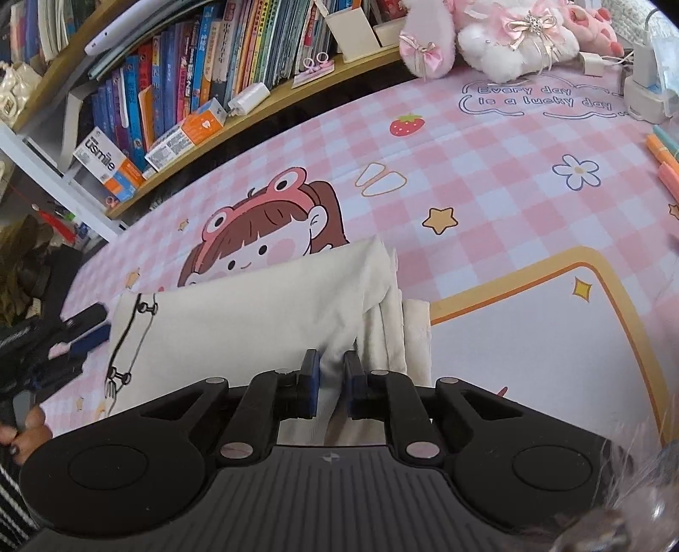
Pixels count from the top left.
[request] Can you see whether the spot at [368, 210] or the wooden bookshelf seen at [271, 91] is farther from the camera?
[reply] wooden bookshelf seen at [271, 91]
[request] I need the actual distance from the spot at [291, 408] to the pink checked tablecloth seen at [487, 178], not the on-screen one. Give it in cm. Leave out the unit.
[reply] 21.6
